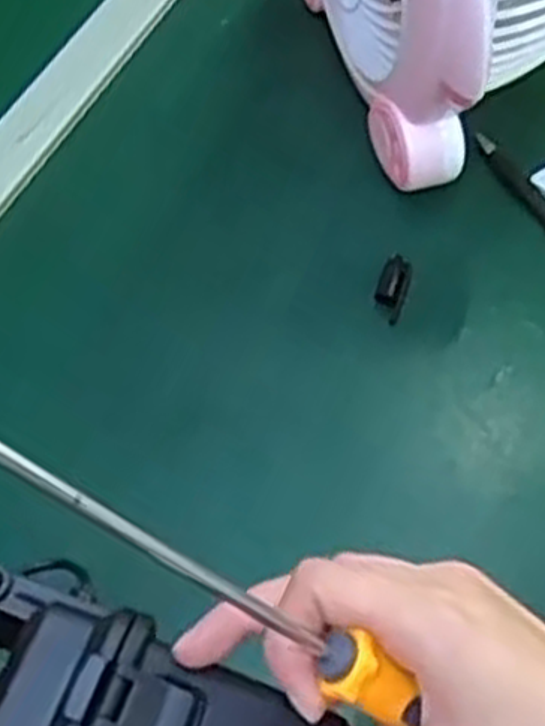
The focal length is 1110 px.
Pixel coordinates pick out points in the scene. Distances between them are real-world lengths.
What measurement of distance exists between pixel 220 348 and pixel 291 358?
3.8 cm

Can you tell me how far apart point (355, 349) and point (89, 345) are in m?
0.138

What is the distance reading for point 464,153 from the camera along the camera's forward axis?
0.582 m

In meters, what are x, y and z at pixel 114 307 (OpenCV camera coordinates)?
(-0.083, -0.030, 0.597)

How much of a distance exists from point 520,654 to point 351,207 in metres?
0.313

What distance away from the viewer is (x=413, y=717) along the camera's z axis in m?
0.362

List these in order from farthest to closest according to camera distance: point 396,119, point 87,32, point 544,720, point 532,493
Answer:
point 87,32 → point 396,119 → point 532,493 → point 544,720

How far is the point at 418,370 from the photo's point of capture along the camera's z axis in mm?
563

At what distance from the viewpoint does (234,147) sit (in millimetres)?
651

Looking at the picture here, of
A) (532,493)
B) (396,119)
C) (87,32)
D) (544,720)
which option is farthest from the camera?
(87,32)

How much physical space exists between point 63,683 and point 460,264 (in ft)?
0.997

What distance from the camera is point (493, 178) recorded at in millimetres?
611

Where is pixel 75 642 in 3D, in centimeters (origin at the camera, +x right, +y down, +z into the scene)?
(-6.3, 8.9, 38.5)

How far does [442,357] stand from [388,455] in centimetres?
5.7

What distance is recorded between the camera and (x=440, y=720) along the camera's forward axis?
34.9cm

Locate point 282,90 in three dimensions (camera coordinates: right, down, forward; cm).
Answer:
(0.5, -16.7, 66.9)

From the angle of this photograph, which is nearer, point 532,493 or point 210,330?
point 532,493

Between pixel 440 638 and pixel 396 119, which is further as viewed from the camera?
pixel 396 119

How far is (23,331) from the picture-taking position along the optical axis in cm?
59.3

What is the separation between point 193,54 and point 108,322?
0.201 metres

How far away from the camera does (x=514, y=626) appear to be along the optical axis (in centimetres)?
35.7

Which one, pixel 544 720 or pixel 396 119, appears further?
pixel 396 119

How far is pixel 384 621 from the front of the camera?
1.153 feet
